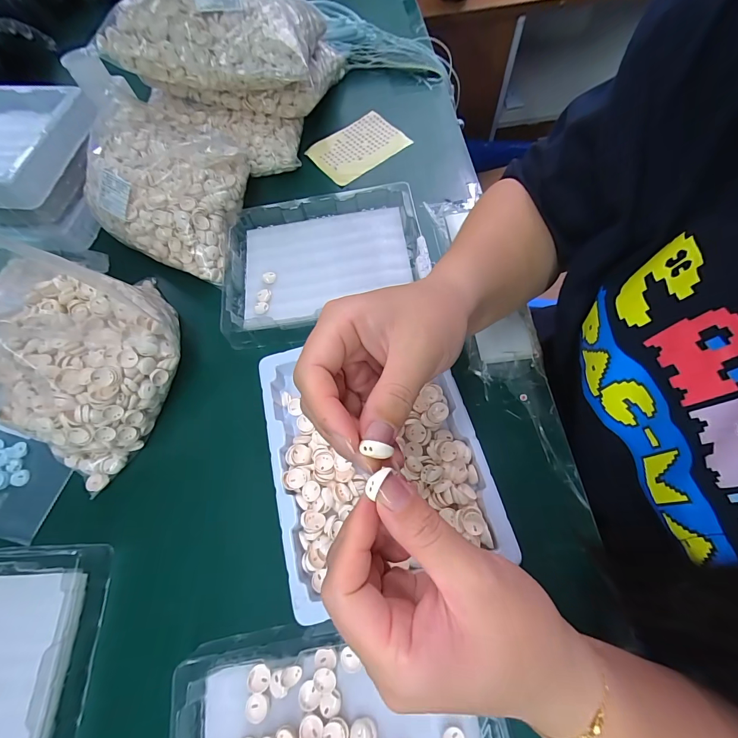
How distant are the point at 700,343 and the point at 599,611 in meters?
0.195

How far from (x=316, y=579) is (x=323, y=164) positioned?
0.489 metres

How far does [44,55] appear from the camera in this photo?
0.687m

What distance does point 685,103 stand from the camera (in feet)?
0.567

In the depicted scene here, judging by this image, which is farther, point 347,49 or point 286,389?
point 347,49

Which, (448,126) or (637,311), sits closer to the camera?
(637,311)

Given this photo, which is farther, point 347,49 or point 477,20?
point 477,20

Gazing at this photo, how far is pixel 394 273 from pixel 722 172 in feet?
0.840

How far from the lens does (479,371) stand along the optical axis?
33.8 cm

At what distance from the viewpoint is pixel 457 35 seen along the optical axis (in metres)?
0.802

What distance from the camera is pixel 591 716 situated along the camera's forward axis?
5.48 inches

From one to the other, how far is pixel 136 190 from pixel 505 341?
42.4cm

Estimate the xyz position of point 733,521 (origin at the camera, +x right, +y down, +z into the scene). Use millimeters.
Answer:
(194, 81, 187)

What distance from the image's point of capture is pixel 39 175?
404mm

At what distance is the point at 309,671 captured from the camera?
0.812ft

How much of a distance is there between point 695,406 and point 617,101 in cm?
18.0

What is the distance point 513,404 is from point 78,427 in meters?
0.381

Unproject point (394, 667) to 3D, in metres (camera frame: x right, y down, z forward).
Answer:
(0.009, 0.104, 0.123)

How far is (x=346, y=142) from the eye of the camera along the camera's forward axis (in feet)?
1.618

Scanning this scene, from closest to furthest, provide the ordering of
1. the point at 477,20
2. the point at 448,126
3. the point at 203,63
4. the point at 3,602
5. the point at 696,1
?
the point at 696,1 < the point at 3,602 < the point at 203,63 < the point at 448,126 < the point at 477,20

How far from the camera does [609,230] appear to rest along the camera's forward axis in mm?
232

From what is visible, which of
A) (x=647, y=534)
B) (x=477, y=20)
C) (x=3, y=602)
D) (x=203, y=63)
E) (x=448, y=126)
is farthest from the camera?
(x=477, y=20)

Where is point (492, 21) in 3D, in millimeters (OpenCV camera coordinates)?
(280, -789, 798)
